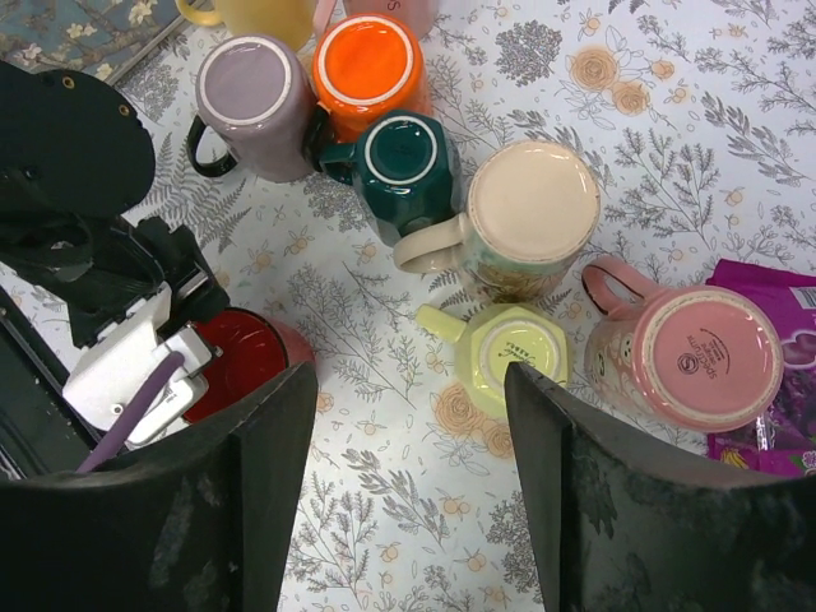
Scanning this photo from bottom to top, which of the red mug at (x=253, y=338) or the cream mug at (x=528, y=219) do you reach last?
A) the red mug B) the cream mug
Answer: B
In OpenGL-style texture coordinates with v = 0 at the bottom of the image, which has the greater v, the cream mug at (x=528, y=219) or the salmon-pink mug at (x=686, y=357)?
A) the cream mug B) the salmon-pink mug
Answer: A
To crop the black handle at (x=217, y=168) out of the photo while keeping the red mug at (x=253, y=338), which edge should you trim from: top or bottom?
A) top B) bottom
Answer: A
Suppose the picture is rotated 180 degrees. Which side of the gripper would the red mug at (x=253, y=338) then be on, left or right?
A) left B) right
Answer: B
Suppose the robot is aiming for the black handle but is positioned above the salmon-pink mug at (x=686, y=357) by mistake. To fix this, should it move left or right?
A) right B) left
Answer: B
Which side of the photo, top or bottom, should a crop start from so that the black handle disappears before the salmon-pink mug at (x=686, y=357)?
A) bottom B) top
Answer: B
